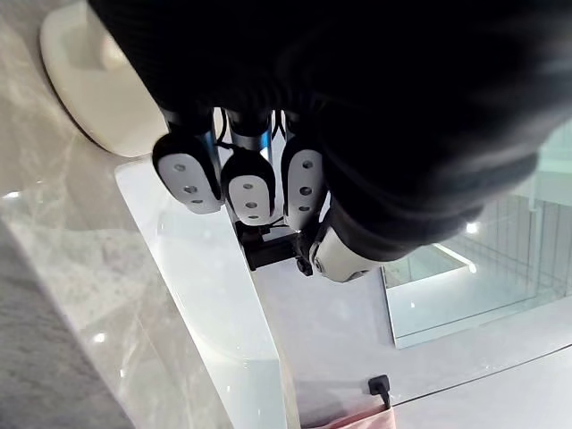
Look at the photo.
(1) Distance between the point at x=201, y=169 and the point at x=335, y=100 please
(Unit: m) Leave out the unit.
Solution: 0.06
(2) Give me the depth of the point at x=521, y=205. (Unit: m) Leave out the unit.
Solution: 0.78
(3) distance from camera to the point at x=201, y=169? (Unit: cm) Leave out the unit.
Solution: 9
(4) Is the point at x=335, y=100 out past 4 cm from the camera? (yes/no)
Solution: yes
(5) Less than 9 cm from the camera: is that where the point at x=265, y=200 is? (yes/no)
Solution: no
